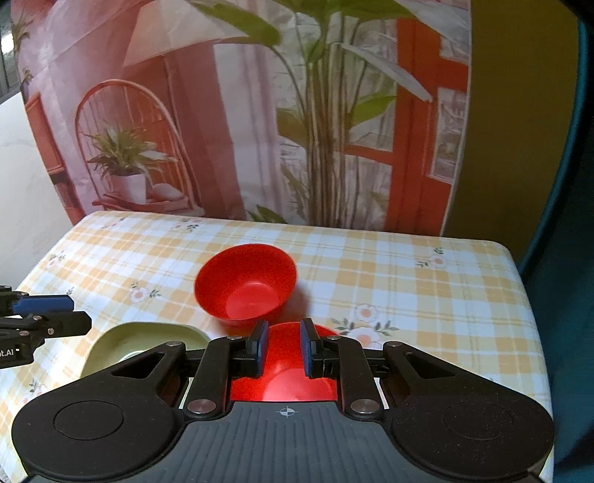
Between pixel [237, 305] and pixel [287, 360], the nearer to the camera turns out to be pixel [287, 360].
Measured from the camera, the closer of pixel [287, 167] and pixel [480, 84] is pixel [480, 84].
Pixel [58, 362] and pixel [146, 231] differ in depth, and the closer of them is pixel [58, 362].
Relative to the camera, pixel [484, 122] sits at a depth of 28.5 centimetres.
